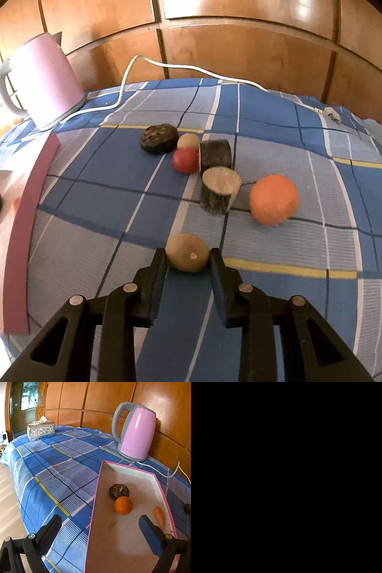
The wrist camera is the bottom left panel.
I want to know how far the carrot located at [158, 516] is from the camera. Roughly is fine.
7 inches
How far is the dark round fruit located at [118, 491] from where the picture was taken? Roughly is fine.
8 inches
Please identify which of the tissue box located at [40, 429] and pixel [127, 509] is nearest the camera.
pixel [127, 509]
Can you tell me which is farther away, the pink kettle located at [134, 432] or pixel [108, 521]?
the pink kettle located at [134, 432]
